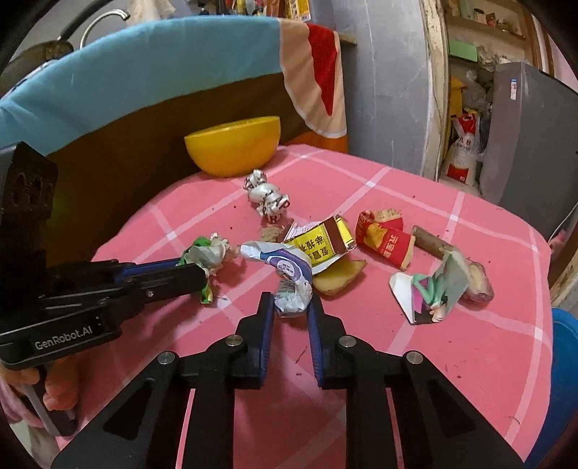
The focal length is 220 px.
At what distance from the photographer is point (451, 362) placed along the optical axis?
3.44 inches

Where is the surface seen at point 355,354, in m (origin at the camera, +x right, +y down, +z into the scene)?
(0.025, 0.041, 0.070)

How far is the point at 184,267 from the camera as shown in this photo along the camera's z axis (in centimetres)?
12.6

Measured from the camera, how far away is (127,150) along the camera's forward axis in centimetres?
21.0

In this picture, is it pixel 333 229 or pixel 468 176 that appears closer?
pixel 333 229

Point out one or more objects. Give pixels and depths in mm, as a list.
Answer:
- brown stick (430, 242): 155 mm
- white-and-red crumpled wrapper (267, 197): 200 mm
- food scrap (340, 278): 137 mm
- red packet (383, 238): 148 mm
- printed card (434, 289): 127 mm
- torn yellow box (318, 242): 134 mm

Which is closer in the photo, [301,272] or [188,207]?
[301,272]

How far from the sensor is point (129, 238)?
8.09 inches

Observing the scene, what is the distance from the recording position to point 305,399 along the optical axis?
0.091 metres

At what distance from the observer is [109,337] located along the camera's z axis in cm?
7.0

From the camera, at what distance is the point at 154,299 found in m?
0.107

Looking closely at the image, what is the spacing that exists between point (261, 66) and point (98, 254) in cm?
37.0

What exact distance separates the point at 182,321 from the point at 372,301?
128mm

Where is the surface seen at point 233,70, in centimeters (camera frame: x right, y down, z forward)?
(-8.2, -26.0, 25.9)

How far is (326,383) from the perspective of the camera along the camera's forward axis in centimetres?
6.5

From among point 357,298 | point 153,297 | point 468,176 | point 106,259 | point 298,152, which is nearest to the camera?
point 153,297

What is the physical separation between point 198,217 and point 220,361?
0.184 m

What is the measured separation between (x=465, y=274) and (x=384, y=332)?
62 millimetres
